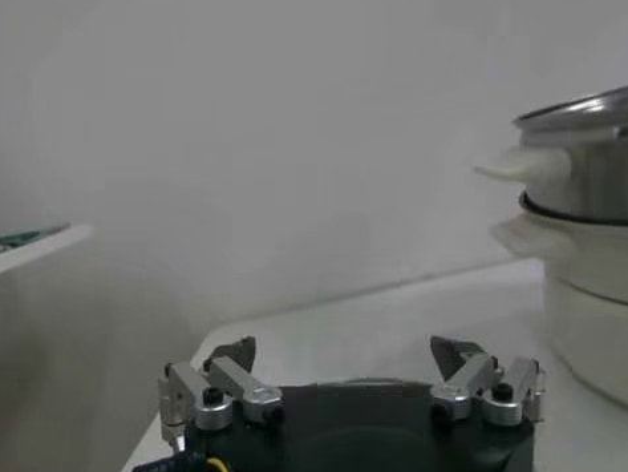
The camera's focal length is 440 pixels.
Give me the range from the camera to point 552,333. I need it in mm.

385 millimeters

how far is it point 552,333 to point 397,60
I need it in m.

0.405 meters

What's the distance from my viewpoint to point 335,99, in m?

0.618 meters

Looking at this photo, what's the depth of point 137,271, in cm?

69.8 centimeters

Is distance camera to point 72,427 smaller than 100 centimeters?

yes

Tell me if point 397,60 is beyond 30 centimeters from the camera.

yes

